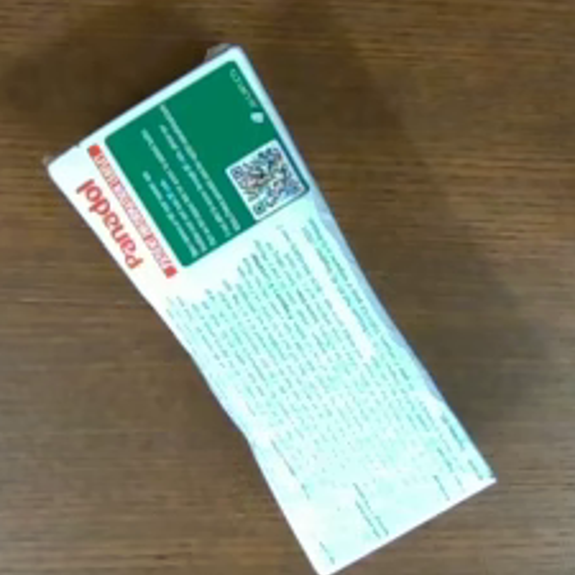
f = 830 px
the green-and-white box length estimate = 12 cm
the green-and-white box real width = 4 cm
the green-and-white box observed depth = 19 cm
